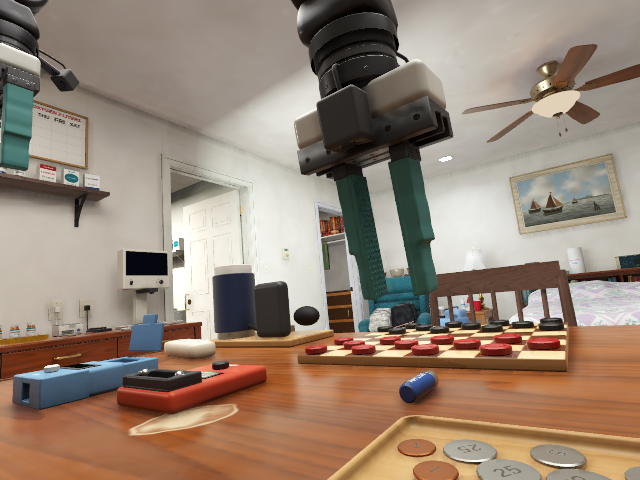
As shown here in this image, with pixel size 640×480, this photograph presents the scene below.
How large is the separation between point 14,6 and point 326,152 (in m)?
0.50

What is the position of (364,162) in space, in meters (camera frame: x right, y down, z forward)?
(0.036, -0.063, 0.289)

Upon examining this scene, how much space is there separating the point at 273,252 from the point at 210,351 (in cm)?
316.3

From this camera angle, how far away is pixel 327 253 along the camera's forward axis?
18.680 feet

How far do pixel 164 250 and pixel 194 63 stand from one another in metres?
1.34

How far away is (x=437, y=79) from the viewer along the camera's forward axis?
9.96 inches

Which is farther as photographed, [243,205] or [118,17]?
[243,205]

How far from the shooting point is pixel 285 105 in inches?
114.28

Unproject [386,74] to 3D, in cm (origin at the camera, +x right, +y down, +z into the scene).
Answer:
(4.5, -11.3, 24.3)

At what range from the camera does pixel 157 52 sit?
7.160 feet

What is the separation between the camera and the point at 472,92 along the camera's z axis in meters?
2.97

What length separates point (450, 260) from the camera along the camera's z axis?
488.9 cm

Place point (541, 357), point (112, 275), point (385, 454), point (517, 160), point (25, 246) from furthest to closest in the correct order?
point (517, 160)
point (112, 275)
point (25, 246)
point (541, 357)
point (385, 454)

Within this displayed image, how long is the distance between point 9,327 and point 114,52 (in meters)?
1.67

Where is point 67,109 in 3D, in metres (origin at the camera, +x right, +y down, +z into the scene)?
(-1.655, -0.855, 2.345)

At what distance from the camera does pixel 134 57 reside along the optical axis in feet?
7.24

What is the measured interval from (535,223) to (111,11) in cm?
456.2

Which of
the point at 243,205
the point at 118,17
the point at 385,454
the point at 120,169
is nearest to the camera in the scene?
the point at 385,454

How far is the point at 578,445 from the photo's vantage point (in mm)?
164

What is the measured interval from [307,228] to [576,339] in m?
3.92

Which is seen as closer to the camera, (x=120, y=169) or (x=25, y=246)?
(x=25, y=246)

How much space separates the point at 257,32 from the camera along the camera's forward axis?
2.10 meters

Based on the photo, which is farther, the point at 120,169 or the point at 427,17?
the point at 120,169
